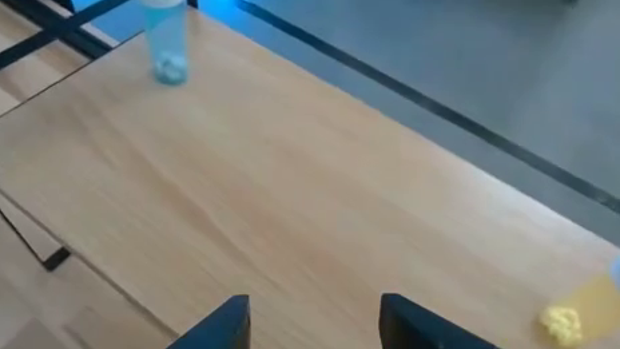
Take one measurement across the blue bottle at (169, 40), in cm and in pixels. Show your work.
True span ≈ 2.4 cm
Endpoints: (147, 41), (186, 40)
Span in the image = √((186 - 147)² + (41 - 40)²) = 39 px
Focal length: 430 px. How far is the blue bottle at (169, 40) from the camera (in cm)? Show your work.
Distance from the camera = focal length × true span / span in the image = 430 × 2.4 / 39 = 26.5 cm
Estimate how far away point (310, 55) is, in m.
1.90
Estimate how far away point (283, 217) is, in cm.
24.3
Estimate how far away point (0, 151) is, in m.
0.25
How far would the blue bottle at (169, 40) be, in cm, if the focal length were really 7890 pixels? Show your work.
Distance from the camera = focal length × true span / span in the image = 7890 × 2.4 / 39 = 485.5 cm
